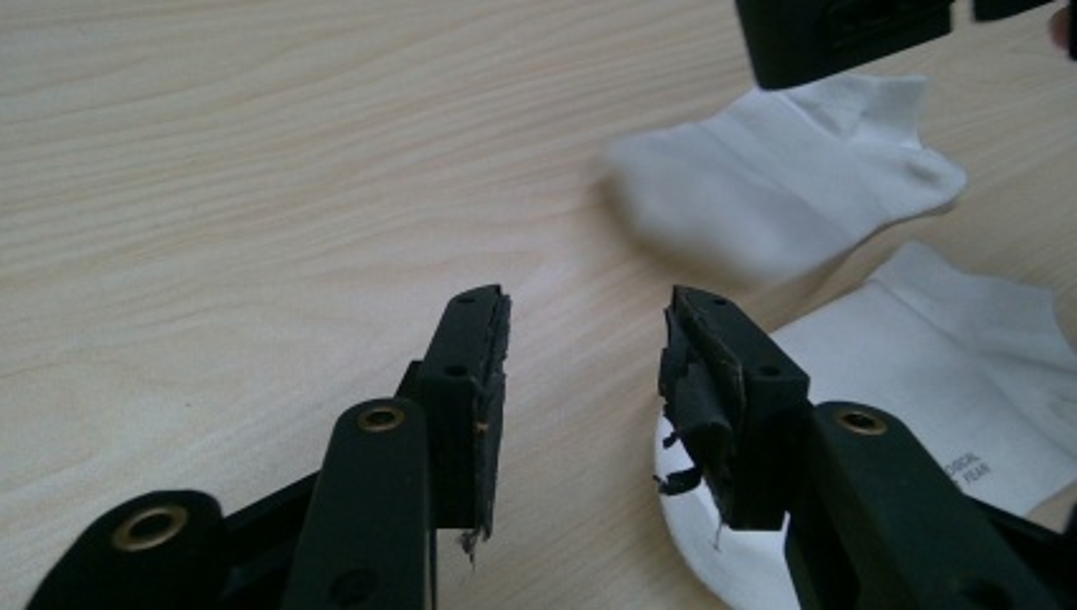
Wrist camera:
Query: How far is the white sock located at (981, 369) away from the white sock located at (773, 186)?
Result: 9.8 centimeters
